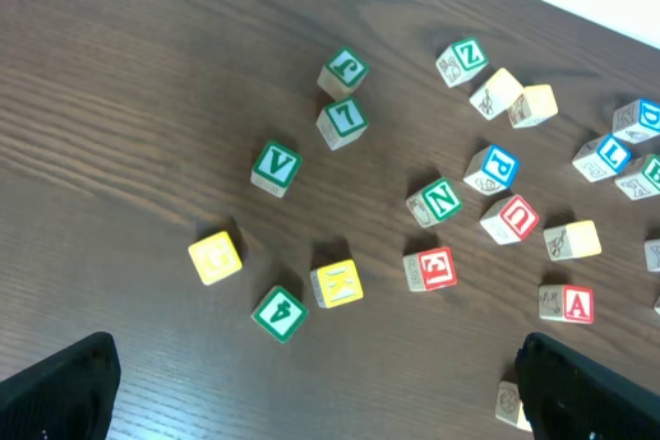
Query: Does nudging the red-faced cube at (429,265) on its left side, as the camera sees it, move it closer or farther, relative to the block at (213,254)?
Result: Farther.
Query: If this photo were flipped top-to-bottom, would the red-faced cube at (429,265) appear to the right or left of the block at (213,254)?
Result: Right.
